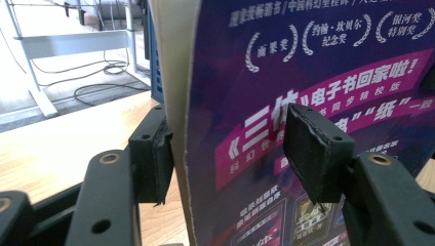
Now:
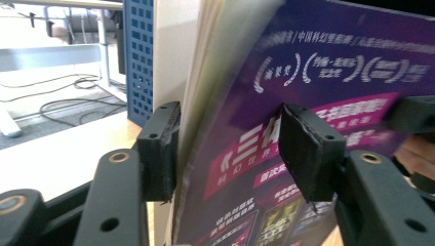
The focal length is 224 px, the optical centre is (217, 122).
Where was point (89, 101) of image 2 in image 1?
[118, 86]
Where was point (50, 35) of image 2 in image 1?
[83, 23]
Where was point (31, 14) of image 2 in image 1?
[65, 4]
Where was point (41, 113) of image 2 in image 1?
[75, 96]
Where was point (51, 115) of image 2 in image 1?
[84, 98]
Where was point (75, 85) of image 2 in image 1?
[105, 71]
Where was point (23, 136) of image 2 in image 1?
hidden
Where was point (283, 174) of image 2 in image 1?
hidden
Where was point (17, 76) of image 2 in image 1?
[54, 62]
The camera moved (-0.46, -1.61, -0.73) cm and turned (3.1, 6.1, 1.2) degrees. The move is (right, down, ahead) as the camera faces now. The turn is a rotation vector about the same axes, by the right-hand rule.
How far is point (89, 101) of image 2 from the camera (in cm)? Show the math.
Match in image 1: (118, 86)
Lens distortion: small
Without the rotation = (118, 86) rotated by (-3.1, -6.1, -1.2) degrees = (88, 99)
Shift in y = 99 - 101 = -2 px, too small to triangulate
Depth by eye ≈ 168.9 cm
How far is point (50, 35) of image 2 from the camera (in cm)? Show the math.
Match in image 1: (83, 23)
Lens distortion: small
Without the rotation = (83, 23) rotated by (-3.1, -6.1, -1.2) degrees = (50, 34)
Shift in y = 34 - 35 = -1 px, too small to triangulate
Depth by eye ≈ 269.4 cm
